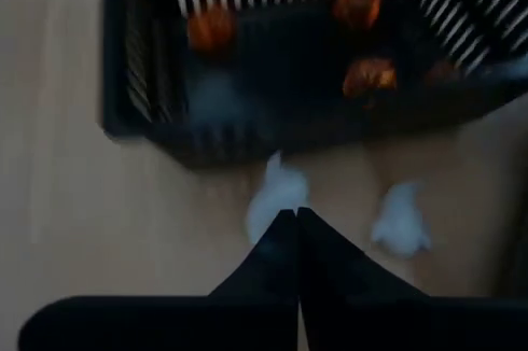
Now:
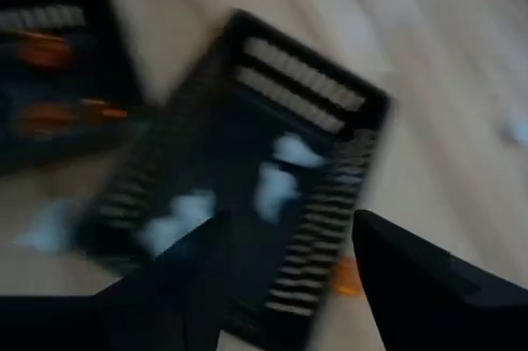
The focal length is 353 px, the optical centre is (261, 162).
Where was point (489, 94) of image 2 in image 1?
out of view
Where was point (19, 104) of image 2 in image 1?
[336, 58]
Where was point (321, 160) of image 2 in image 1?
out of view
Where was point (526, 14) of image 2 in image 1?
out of view
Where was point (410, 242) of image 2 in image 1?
on the gripper
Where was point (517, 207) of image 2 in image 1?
out of view
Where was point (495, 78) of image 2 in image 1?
out of view
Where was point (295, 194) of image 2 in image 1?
out of view
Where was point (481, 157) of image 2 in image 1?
out of view
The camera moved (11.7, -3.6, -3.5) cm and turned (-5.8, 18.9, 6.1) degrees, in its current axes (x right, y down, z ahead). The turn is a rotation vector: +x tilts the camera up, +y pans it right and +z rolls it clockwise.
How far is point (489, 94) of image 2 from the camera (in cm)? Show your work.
Same point in image 1: out of view, so can't triangulate
Depth ≈ 33.4 cm
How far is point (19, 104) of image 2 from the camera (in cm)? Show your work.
Same point in image 1: (336, 58)
Lens distortion: small
Without the rotation = (336, 58) rotated by (5.8, -18.9, -6.1) degrees = (205, 18)
Shift in x = 205 − 19 = 186 px
Pixels from centre = 205 − 261 = -56 px
Depth = (focal length × move right − pixels from centre × move ahead) / shift = (353 × 11.7 − (-56) × (-3.5)) / 186 = (4130.1 − 196) / 186 = 3934.1 / 186 = 21.2 cm
